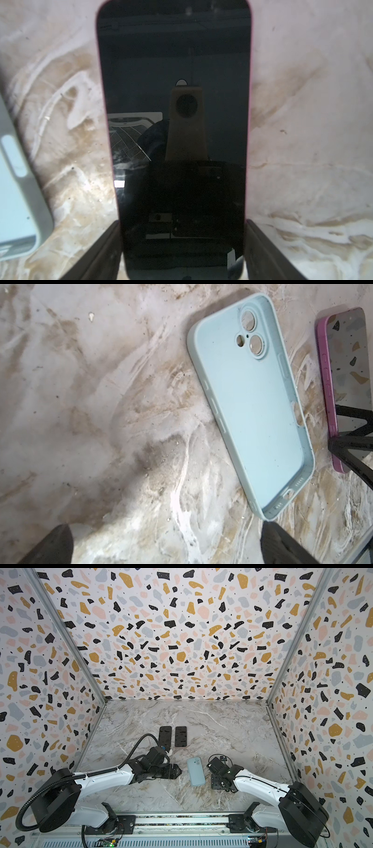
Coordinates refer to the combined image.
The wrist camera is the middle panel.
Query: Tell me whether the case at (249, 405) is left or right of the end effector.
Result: right
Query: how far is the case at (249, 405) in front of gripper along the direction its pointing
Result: approx. 89 mm
